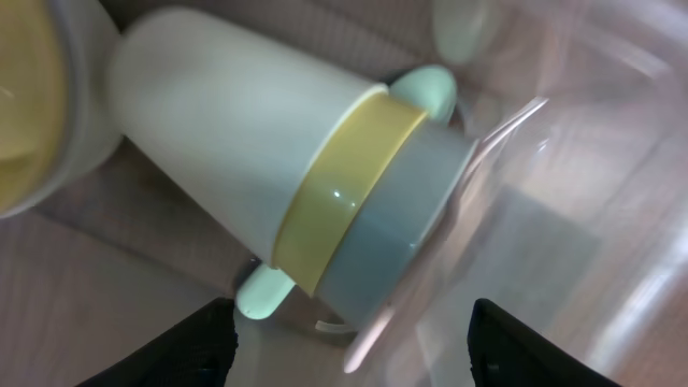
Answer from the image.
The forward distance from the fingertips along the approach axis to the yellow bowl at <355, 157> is 2 centimetres.
